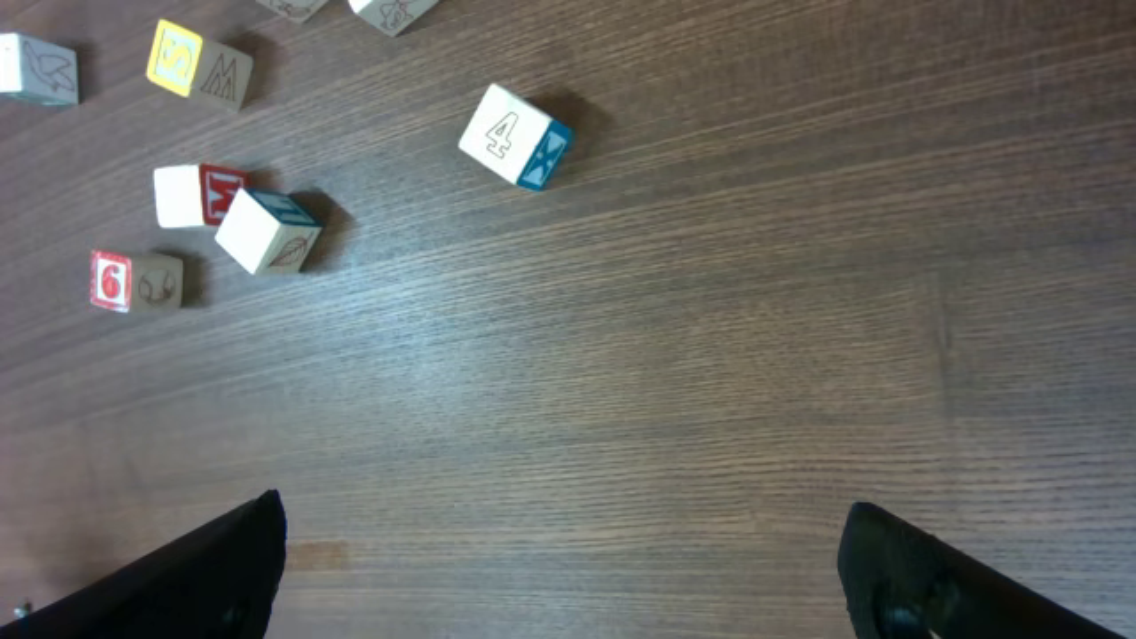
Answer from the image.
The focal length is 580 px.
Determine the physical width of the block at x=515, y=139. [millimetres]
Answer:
39
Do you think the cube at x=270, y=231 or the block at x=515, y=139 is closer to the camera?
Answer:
block
